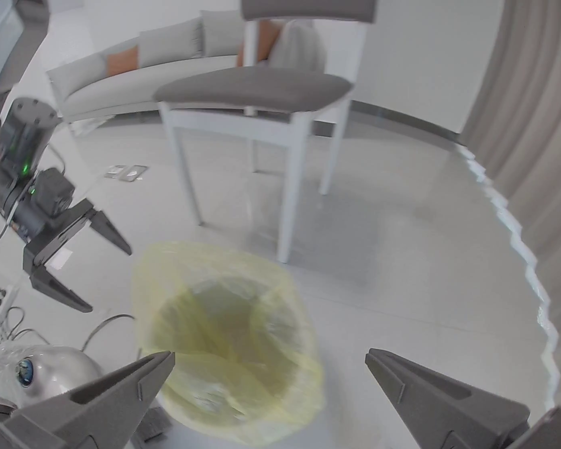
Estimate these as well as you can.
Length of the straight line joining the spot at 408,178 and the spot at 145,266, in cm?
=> Best guess: 117.9 cm.
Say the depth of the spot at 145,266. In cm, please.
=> Somewhere near 27.1 cm.
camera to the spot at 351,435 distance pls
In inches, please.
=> Looks like 11.9 in.
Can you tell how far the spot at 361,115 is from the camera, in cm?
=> It's roughly 164.4 cm from the lens.
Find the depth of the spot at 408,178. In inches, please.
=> The spot at 408,178 sits about 39.3 in away.
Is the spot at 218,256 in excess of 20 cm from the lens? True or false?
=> true
